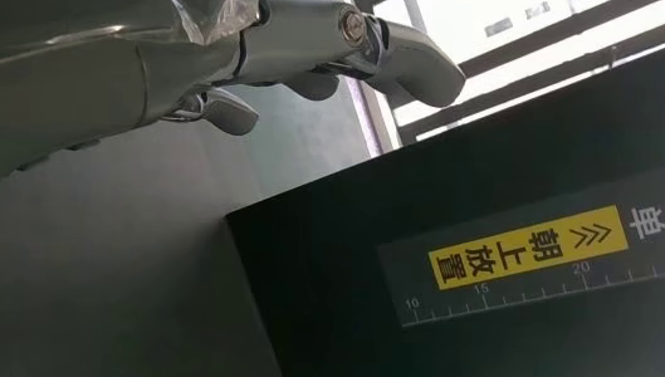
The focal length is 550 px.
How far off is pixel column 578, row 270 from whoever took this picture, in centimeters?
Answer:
24.4 cm, roughly.
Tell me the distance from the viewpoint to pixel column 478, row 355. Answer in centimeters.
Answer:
Depth: 27.3 cm.
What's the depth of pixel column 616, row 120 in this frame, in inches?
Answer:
9.1 in from the camera.
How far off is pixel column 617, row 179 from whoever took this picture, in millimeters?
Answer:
It's 233 mm away.
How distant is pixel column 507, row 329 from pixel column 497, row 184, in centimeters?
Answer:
Estimated: 7.2 cm.
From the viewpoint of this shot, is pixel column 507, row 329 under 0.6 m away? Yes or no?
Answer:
Yes
